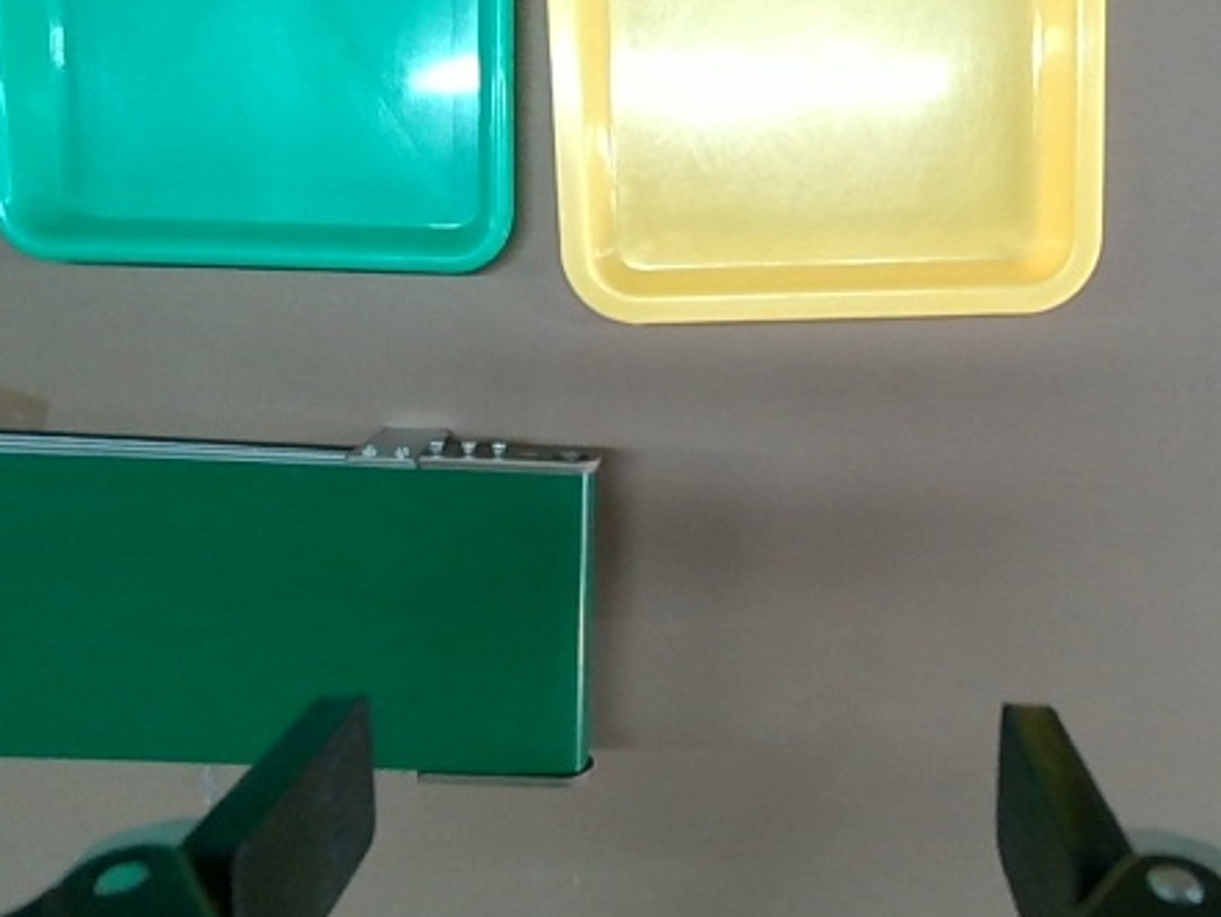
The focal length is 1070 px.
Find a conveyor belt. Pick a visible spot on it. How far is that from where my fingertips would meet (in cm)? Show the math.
Where the fingertips would meet: pixel (696, 730), depth ≈ 16.4 cm
Conveyor belt: pixel (222, 600), depth ≈ 49.5 cm
Forward = object depth - fingertip depth = 49.5 - 16.4 = 33.1 cm
Right of the fingertips ≈ -24.3 cm
Down from the fingertips ≈ 6.1 cm
Straight-line distance = √(forward² + right² + down²) = √(33.1² + (-24.3)² + 6.1²) = 41.5 cm
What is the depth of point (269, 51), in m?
0.530
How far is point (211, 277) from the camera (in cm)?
54.5
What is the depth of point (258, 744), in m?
0.504
